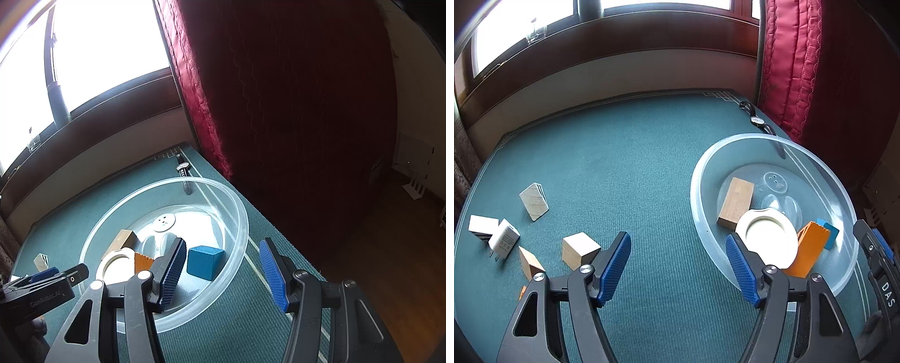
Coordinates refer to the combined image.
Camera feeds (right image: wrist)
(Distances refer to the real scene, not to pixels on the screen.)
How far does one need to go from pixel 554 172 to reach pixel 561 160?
2.9cm

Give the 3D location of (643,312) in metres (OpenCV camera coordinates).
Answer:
(-0.029, 0.104, 0.116)

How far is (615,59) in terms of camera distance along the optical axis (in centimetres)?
31.6

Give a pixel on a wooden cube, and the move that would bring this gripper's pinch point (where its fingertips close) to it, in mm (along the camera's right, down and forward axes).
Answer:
[579, 250], offset (-89, 21, 1)

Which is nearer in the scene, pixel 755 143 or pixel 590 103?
pixel 755 143

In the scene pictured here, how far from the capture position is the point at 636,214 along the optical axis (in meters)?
0.179

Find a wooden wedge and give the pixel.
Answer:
(529, 262)

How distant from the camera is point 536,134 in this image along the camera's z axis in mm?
299

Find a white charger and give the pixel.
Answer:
[504,242]

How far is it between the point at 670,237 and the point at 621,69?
41.4 centimetres

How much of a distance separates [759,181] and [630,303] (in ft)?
0.669

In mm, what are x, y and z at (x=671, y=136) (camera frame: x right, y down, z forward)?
(-9, -85, 270)

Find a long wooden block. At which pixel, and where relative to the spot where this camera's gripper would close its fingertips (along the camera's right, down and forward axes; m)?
(735, 204), offset (0.061, -0.019, 0.038)

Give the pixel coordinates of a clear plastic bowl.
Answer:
(699, 173)

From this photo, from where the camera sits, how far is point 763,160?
0.233 metres

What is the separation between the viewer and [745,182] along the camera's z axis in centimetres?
18.8

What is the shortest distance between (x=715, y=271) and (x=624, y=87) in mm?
453

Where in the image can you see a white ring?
(766, 237)

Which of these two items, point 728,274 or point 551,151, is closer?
point 728,274

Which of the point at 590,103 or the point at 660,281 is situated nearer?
the point at 660,281

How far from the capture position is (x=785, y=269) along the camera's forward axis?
5.02 inches

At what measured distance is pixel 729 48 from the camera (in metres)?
0.335

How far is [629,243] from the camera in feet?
0.375
